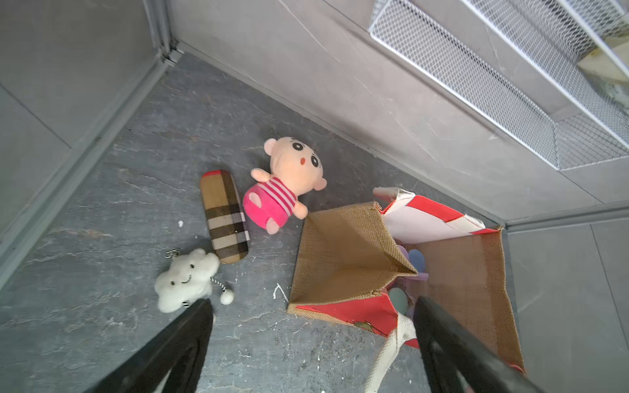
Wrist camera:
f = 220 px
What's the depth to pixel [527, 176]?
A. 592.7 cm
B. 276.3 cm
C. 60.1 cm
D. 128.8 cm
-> C.
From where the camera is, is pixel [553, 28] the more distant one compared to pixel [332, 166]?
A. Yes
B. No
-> B.
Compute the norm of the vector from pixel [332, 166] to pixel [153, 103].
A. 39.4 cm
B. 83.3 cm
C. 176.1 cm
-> A.
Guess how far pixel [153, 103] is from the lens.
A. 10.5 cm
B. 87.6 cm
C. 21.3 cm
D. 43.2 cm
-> D.
